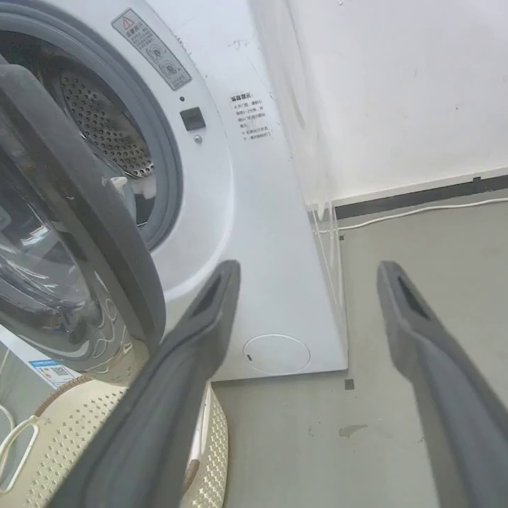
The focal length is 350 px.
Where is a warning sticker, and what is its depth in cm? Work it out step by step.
Position in the image: (248, 108)
Endpoints: (243, 93), (259, 138)
Size in pixels = √((259 − 243)² + (138 − 93)²) = 48 px
Actual size ≈ 4.5 cm
Distance = focal length × actual size / size in pixels = 350 × 4.5 / 48 = 32.8 cm
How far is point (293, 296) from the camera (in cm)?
49.6
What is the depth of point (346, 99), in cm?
83.6
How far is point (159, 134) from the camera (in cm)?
38.5
